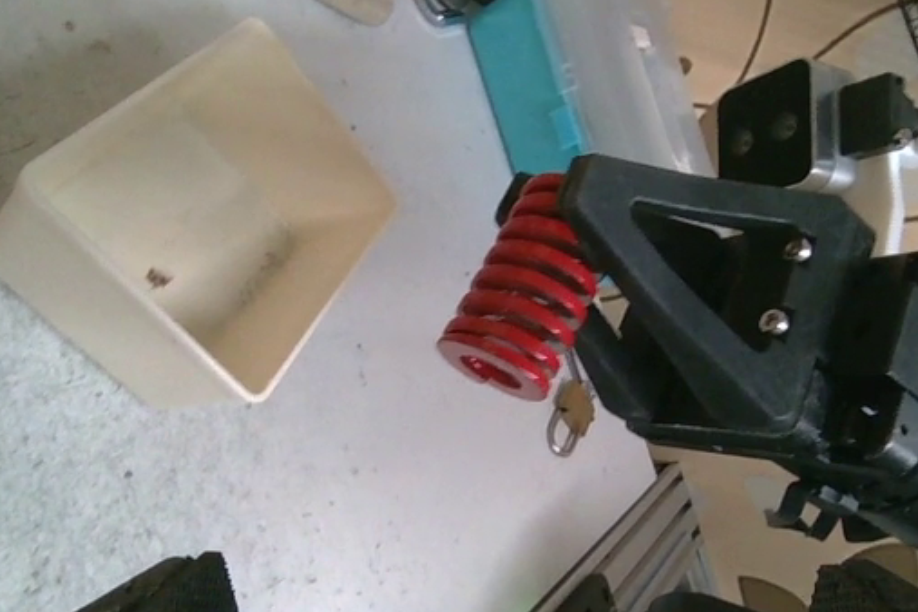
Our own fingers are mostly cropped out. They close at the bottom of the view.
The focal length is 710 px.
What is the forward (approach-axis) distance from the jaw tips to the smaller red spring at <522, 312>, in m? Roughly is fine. 0.09 metres in the pointing direction.
